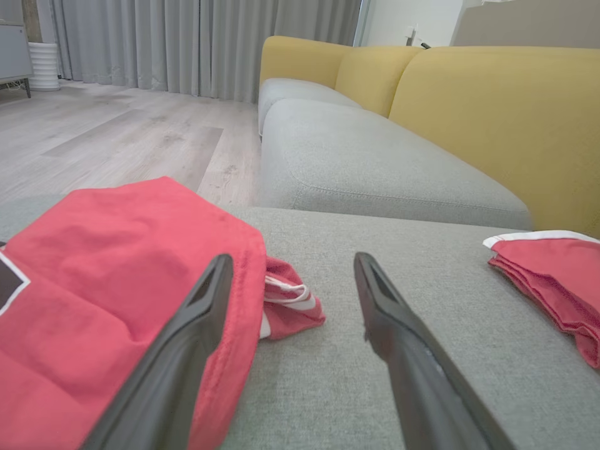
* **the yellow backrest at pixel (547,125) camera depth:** 72cm
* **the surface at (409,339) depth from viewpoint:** 7cm
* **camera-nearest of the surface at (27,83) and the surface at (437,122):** the surface at (437,122)
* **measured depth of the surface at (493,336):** 22cm
